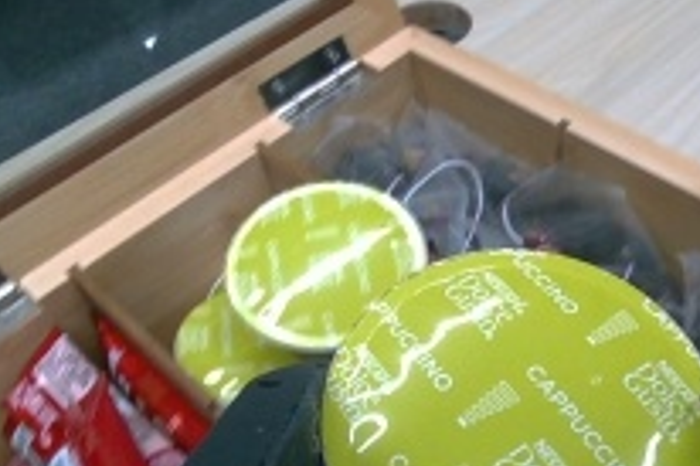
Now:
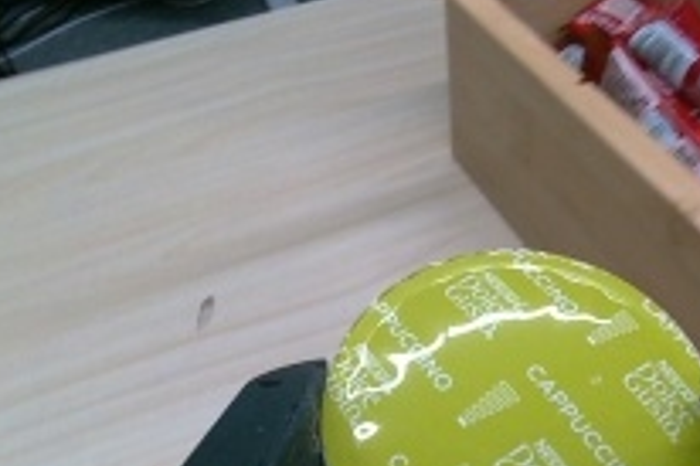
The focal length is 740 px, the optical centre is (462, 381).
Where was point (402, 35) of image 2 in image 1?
out of view
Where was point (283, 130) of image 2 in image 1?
out of view
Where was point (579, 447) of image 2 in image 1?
moved
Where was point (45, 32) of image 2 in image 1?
out of view
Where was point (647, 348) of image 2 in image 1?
moved
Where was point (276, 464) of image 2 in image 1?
on the gripper
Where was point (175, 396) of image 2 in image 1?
out of view
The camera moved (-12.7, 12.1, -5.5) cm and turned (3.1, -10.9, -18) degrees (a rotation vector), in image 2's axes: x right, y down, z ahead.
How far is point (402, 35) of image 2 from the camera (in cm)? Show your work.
In image 1: out of view, so can't triangulate
Depth ≈ 40.1 cm
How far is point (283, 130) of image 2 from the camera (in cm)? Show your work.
In image 1: out of view, so can't triangulate
Depth ≈ 35.1 cm
